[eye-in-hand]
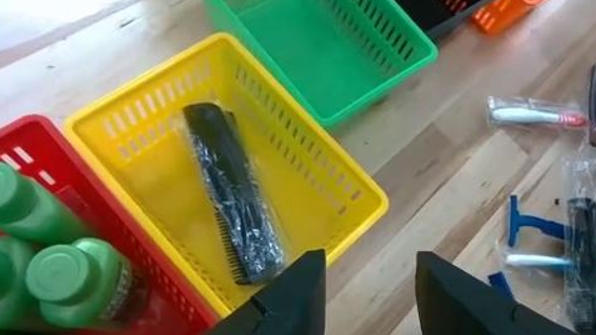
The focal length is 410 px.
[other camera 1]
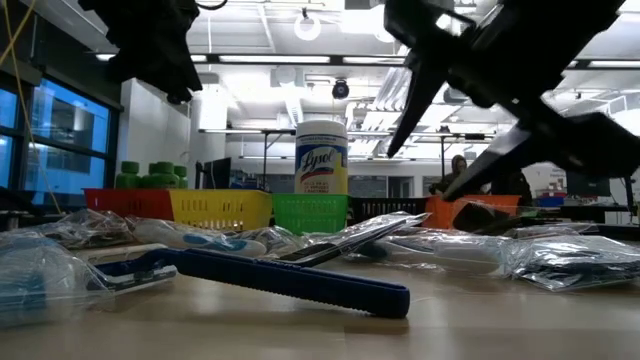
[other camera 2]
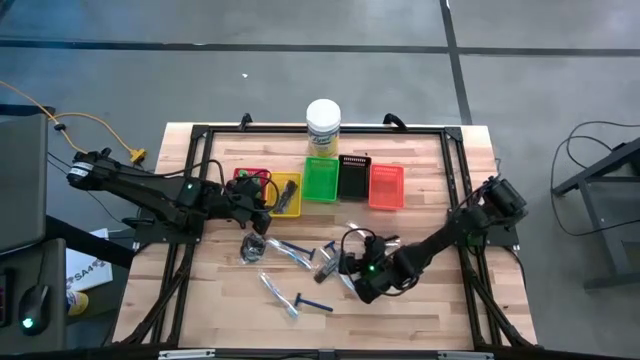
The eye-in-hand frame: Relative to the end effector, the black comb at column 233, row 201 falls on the left.
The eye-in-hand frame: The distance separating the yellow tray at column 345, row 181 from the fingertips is 15.3 cm.
